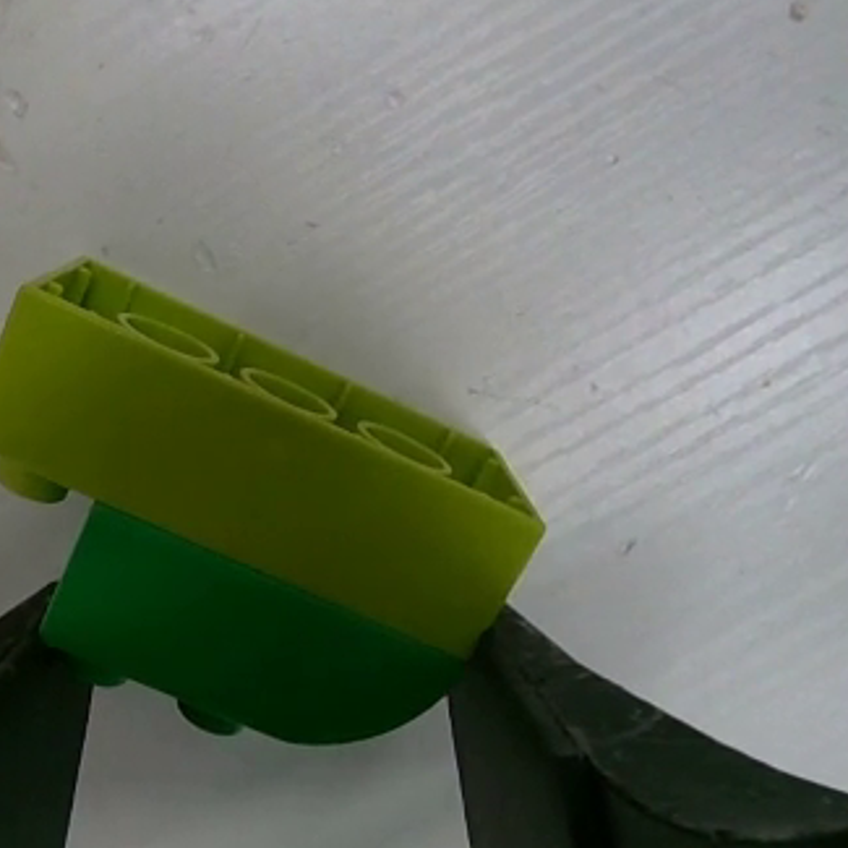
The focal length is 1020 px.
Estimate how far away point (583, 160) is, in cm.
13.4
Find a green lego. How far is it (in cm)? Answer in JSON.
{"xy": [246, 651], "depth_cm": 11.9}
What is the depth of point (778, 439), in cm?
14.6
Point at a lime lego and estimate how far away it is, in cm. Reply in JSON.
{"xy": [246, 442], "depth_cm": 11.1}
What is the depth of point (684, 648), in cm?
15.6
